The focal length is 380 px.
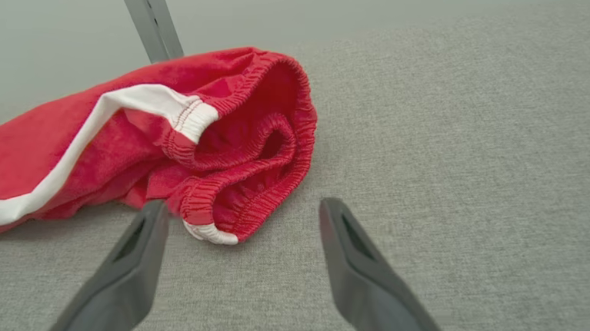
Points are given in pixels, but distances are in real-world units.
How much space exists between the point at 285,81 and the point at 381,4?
0.569 metres

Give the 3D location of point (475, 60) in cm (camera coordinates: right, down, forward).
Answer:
(13.9, -8.2, 32.6)

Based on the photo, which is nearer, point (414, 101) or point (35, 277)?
point (35, 277)

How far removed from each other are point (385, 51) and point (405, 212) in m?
0.193

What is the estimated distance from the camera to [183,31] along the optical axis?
71.7cm

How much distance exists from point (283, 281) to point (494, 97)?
0.641ft

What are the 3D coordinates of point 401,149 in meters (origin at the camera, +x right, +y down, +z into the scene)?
(0.065, -0.010, 0.253)

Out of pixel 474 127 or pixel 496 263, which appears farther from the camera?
pixel 474 127

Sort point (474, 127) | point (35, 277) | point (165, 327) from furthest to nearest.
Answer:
point (474, 127)
point (35, 277)
point (165, 327)

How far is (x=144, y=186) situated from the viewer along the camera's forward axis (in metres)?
0.222

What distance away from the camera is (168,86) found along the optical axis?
8.74 inches

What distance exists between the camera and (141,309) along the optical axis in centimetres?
8.0

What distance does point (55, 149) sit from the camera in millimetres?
222

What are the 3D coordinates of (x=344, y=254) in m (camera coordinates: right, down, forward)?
(0.011, 0.021, 0.090)

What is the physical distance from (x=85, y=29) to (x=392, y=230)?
738 mm

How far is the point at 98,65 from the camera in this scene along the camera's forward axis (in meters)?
0.746

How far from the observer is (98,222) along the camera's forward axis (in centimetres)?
23.5

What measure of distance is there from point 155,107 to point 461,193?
6.77 inches

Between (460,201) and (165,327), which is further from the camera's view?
(460,201)

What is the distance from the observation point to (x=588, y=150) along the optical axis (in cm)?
23.7

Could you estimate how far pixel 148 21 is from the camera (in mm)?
702

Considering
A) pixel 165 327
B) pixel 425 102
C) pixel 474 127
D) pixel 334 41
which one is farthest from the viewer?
pixel 334 41

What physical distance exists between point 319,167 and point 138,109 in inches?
4.61
